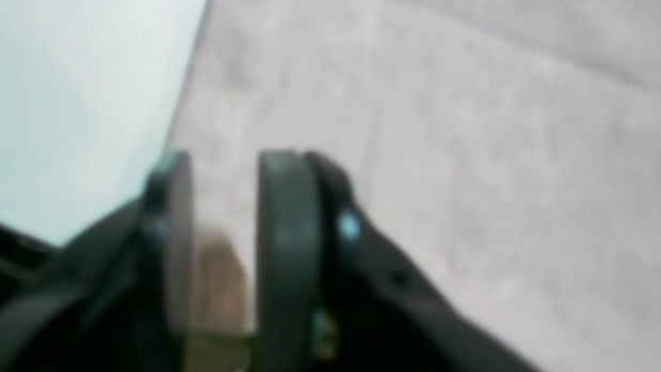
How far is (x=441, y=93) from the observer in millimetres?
157

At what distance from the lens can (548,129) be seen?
0.166 metres

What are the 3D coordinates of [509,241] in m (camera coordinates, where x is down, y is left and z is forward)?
(0.015, -0.046, 0.163)

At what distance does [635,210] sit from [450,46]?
6.8 cm

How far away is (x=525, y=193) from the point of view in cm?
16.4

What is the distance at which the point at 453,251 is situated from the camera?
159 millimetres

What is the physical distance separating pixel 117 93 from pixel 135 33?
14 mm

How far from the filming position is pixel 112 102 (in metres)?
0.132

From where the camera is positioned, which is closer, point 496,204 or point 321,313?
point 321,313

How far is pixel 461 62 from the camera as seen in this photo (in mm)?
158

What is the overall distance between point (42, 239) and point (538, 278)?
12.8 cm

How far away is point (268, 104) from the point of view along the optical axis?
0.143 m

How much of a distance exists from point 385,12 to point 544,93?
0.048 metres

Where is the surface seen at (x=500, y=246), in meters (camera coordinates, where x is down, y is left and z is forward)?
(0.016, -0.044, 0.162)

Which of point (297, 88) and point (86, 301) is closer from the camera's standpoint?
point (86, 301)

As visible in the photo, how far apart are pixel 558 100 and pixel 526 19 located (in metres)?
0.023

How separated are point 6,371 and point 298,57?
4.05 inches

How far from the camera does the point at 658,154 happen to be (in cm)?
17.3

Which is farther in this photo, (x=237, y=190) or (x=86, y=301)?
(x=237, y=190)

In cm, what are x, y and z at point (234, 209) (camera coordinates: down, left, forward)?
(0.6, 2.4, 14.1)

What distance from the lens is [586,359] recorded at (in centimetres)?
16.9
